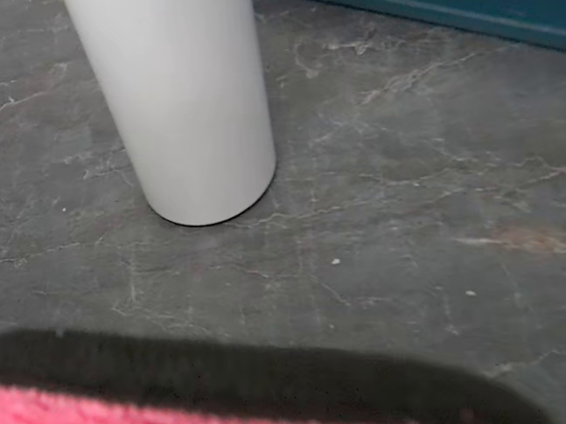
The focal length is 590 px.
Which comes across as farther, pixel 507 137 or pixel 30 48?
pixel 30 48

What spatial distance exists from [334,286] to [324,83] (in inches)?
4.29

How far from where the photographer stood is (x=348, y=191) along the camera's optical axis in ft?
0.949

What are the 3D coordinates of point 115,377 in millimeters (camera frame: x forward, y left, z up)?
(57, 16, -16)

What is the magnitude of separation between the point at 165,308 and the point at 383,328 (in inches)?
3.39

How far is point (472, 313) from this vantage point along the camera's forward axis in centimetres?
25.3

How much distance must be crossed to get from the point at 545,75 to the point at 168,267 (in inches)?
6.88

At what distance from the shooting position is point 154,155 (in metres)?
0.251

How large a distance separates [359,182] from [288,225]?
0.035m

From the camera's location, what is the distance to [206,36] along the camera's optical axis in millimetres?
211

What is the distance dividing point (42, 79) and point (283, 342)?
232 millimetres

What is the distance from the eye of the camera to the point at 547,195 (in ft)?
0.914

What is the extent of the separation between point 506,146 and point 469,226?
40mm

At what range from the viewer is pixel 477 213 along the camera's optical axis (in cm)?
27.7

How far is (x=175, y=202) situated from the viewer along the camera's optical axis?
0.892 feet

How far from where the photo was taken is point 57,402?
2.16 inches

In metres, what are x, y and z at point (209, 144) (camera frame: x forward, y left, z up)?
(0.247, 0.030, 0.026)

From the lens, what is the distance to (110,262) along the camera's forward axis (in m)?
0.279

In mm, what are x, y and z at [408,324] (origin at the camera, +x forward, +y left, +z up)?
(252, -43, -41)
